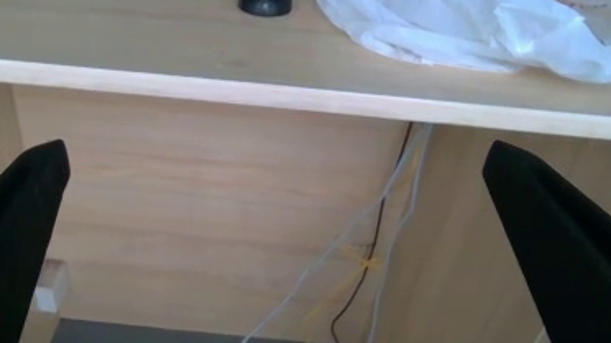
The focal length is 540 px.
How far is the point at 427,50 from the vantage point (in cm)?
44.9

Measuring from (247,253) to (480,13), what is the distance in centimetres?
78.0

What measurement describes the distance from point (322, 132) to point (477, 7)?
0.54 metres

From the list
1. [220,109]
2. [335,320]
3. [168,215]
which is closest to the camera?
[220,109]

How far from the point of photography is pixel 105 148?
93.4cm

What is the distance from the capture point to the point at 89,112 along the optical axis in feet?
2.92

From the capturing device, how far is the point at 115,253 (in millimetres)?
1079

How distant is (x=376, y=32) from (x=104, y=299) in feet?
3.15

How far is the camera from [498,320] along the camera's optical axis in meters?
0.65

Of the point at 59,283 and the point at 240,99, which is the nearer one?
the point at 240,99

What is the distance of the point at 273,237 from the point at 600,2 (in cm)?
68.9

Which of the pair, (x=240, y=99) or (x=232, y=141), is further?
(x=232, y=141)

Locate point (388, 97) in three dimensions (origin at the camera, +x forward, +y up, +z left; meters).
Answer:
(0.414, 0.056, -0.060)

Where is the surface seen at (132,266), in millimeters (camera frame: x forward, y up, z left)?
(1101, -205, 374)

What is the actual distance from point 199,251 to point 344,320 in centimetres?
35.6

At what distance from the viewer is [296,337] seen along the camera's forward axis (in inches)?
48.16

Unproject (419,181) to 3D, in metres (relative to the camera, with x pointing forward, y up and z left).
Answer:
(0.922, -0.017, -0.185)

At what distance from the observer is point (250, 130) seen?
0.92 meters

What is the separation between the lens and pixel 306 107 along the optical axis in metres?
0.41

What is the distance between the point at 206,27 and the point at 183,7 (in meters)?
0.05

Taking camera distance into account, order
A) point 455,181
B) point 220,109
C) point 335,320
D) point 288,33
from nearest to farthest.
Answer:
point 288,33, point 455,181, point 220,109, point 335,320

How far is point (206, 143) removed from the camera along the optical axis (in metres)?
0.94

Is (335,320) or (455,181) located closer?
(455,181)
